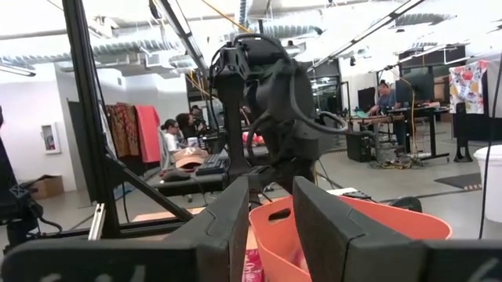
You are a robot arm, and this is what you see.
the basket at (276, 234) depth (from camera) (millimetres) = 499
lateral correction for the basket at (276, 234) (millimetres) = right by 44
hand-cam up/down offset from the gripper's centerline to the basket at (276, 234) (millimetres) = down by 291
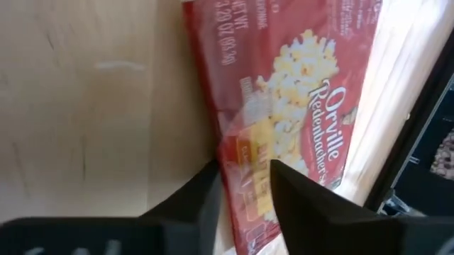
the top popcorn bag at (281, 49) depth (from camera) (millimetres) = 86
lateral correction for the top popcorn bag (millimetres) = right by 11
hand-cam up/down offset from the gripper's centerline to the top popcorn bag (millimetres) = up by 54
